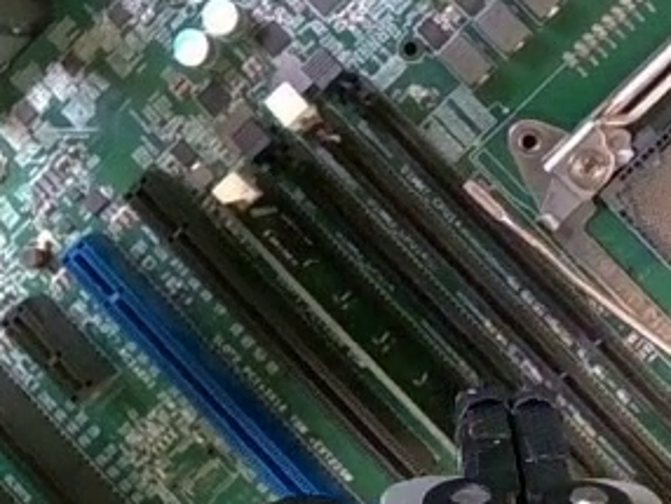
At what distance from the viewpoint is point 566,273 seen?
185mm

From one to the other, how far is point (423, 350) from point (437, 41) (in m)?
0.066

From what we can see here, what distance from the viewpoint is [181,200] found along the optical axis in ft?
0.678

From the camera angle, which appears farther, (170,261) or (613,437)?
(170,261)

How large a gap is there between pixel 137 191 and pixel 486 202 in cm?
7.5

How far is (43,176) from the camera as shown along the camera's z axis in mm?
219

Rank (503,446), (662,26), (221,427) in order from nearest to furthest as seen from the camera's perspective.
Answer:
(503,446)
(662,26)
(221,427)

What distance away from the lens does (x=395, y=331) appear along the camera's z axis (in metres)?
0.193

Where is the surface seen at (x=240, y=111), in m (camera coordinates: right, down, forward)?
(-0.020, -0.031, 0.203)

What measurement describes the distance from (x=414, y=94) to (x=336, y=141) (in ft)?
0.065

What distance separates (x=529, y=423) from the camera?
14.3 centimetres

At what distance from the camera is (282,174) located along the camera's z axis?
0.675 feet

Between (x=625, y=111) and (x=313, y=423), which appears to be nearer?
(x=625, y=111)

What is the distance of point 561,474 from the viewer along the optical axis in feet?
0.403

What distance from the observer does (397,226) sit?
20.2cm

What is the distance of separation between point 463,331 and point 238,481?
0.064 m

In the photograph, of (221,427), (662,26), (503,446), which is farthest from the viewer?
(221,427)

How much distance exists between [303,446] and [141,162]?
74 mm

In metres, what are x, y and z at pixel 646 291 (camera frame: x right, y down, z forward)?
(0.066, 0.009, 0.192)

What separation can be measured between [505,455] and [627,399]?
7.6 centimetres

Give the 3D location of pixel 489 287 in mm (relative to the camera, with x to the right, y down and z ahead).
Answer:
(33, 7, 196)

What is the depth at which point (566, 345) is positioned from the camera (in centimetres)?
19.8

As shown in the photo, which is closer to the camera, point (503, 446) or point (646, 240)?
point (503, 446)
